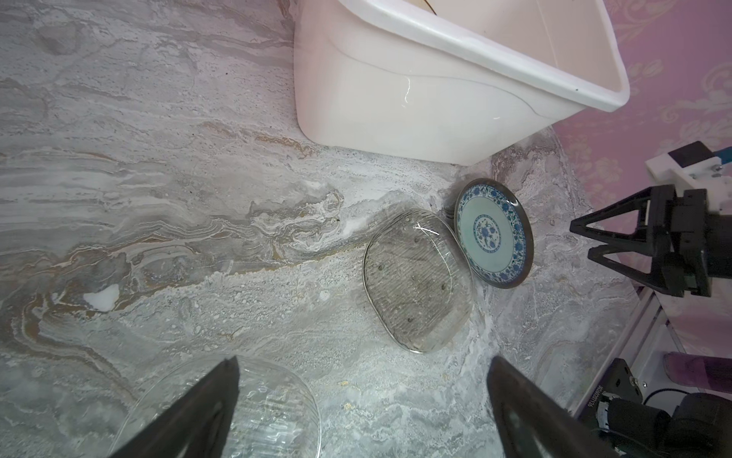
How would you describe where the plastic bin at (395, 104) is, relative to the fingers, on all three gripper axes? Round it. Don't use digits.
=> right three centimetres, up seven centimetres and forward nineteen centimetres
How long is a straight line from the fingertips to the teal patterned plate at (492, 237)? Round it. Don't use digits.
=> thirty-five centimetres
